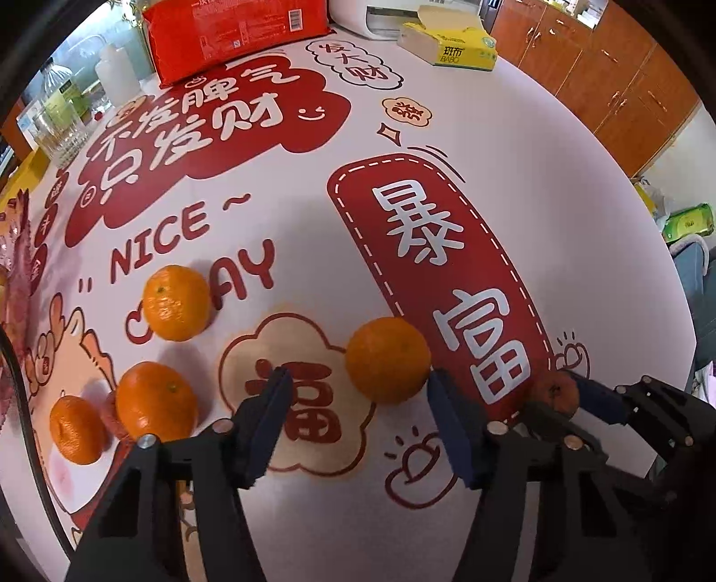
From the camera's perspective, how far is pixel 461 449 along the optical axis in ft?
0.240

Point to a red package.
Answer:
[237,32]

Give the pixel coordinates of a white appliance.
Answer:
[380, 18]

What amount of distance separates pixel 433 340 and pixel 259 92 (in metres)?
0.298

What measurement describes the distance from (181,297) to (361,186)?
0.447 ft

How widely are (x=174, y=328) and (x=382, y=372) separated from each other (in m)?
0.104

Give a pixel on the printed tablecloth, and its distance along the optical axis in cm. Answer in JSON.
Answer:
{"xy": [559, 187], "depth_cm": 21.1}

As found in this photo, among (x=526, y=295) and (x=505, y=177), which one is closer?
(x=526, y=295)

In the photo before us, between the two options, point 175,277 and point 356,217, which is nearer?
point 175,277

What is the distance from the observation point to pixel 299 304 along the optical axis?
150mm

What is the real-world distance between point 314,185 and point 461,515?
23.3 cm

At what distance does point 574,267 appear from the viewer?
0.586 ft

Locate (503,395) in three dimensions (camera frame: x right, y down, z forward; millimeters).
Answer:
(88, 55, 142)

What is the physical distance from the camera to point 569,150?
9.69 inches

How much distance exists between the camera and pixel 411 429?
133 millimetres

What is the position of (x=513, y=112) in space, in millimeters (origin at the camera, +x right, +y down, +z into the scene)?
(208, -252, 253)

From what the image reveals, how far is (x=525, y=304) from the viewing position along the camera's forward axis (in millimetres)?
162

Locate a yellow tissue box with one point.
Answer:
[448,44]

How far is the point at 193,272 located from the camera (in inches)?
4.93

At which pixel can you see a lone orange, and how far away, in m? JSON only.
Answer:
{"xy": [387, 361], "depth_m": 0.112}

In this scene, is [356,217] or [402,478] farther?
[356,217]

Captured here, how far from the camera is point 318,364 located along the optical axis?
0.141 metres
